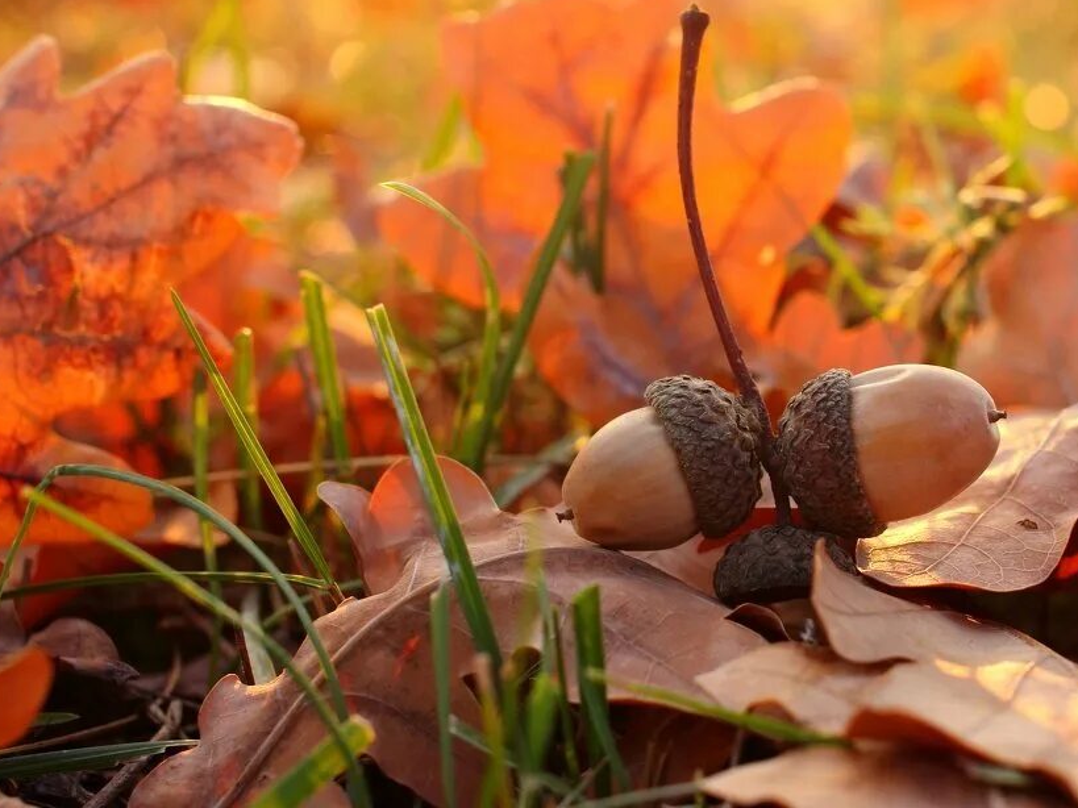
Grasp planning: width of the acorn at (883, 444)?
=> 0.018 meters
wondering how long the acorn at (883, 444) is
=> 0.027 meters
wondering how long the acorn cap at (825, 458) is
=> 0.019 meters
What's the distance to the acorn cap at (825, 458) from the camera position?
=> 0.255 meters
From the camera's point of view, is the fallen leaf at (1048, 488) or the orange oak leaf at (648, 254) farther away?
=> The orange oak leaf
